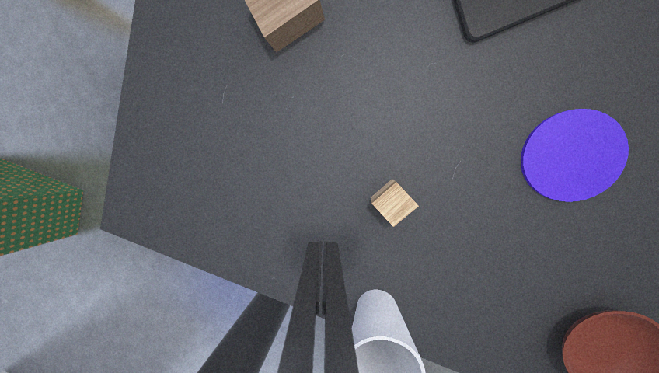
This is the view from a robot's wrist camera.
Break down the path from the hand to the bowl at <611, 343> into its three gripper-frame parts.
right: 11.7in / down: 7.1in / forward: 2.1in
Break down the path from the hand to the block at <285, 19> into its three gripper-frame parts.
left: 1.5in / up: 4.5in / forward: 7.0in
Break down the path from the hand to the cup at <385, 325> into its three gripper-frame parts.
right: 2.1in / down: 5.0in / forward: 1.6in
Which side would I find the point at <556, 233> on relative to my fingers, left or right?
right
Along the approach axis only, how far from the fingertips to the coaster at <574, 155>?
5.0in
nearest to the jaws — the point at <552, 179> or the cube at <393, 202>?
the cube at <393, 202>
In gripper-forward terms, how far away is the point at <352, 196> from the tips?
5.6in
